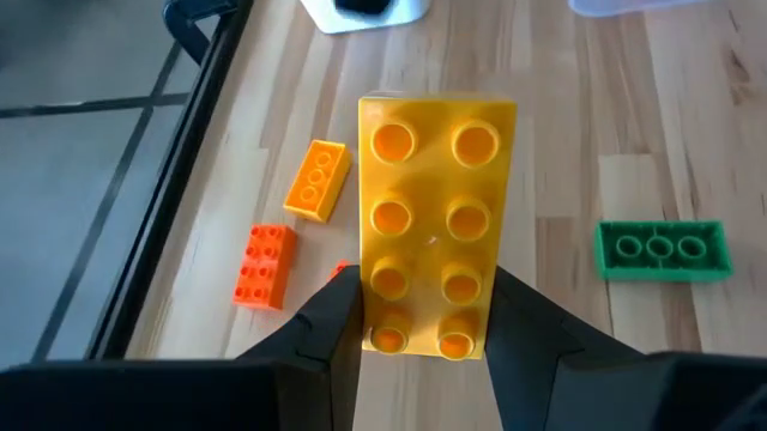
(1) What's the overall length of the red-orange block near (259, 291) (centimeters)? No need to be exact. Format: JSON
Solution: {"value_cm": 6}
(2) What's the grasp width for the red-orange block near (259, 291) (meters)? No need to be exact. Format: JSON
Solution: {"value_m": 0.04}
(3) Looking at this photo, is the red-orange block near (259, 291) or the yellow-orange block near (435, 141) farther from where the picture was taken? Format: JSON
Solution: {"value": "red-orange block"}
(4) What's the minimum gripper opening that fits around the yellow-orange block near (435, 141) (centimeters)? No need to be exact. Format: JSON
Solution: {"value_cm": 3}
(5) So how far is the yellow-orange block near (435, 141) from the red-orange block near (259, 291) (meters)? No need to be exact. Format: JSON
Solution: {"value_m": 0.24}
